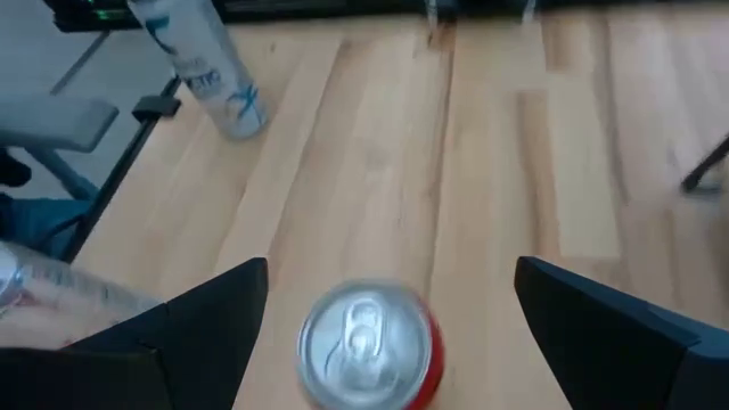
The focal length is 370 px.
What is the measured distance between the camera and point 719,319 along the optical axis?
0.239 m

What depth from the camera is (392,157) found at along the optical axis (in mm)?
350

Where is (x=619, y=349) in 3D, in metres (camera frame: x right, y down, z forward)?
(0.049, 0.027, 0.069)

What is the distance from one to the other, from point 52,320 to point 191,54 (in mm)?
216

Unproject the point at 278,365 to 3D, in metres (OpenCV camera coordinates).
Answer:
(-0.060, 0.114, 0.269)

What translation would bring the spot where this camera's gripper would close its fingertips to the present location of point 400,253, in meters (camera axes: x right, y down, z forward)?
(0.021, 0.018, 0.190)

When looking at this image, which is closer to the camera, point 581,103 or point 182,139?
point 581,103

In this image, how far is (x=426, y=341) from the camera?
146mm

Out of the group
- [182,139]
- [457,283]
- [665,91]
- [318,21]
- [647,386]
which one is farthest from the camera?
[318,21]

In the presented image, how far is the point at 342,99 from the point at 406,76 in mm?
74

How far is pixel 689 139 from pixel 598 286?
32.7cm

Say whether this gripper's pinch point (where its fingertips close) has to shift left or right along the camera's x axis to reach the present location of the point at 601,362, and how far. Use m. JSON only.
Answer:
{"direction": "right", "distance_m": 0.038}

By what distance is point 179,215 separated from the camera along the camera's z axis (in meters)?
0.356

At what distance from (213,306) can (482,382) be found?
0.221m

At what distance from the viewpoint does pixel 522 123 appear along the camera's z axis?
347mm

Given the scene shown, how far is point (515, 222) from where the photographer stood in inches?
11.69

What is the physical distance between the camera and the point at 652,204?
0.939ft

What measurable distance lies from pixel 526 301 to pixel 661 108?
1.117 feet

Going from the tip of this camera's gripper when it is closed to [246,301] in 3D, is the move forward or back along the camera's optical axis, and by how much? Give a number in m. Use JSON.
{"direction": "back", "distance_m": 0.020}

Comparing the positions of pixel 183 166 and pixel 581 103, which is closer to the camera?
pixel 581 103

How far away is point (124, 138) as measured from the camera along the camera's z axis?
0.431 m

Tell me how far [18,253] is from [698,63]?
549 millimetres

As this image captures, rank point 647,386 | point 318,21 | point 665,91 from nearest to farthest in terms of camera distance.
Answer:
point 647,386, point 665,91, point 318,21

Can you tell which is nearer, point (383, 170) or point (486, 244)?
point (486, 244)

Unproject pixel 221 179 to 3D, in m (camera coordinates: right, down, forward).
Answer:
(-0.140, -0.028, 0.371)

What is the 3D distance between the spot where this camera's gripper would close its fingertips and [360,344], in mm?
55

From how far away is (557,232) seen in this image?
28.7cm
